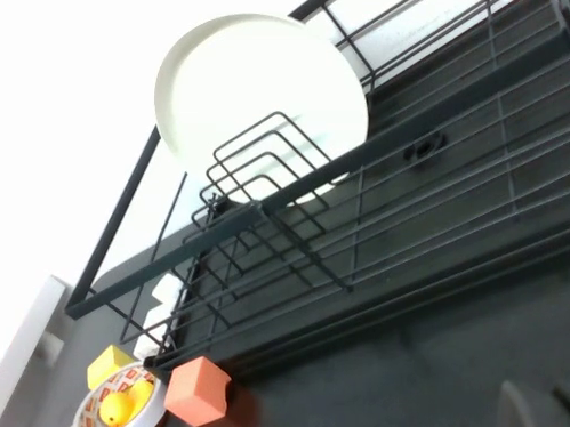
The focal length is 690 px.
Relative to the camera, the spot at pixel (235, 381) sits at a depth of 544 millimetres.
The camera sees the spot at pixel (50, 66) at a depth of 741 millimetres.
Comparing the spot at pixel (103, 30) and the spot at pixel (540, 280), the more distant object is the spot at pixel (103, 30).
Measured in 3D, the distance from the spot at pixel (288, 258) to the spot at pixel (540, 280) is 233 millimetres.
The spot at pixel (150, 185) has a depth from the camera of 842 millimetres.
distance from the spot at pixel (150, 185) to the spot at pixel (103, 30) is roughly 203 millimetres
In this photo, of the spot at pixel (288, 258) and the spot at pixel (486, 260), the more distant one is the spot at pixel (288, 258).
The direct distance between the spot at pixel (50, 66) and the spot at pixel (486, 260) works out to 511 millimetres.
